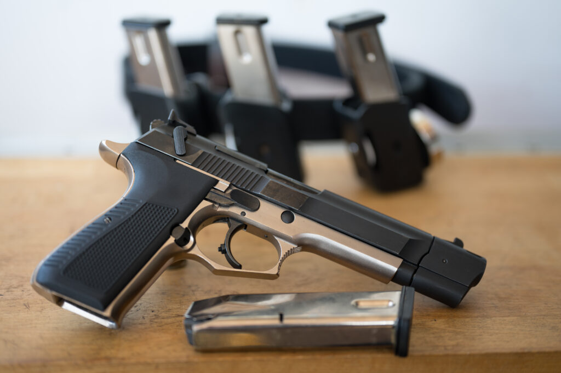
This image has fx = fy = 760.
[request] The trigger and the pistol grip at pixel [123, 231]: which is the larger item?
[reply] The pistol grip.
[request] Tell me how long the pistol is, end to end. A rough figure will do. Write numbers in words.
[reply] Twenty-seven centimetres.
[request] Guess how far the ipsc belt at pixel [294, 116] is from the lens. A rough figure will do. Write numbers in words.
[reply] Sixty-four centimetres.
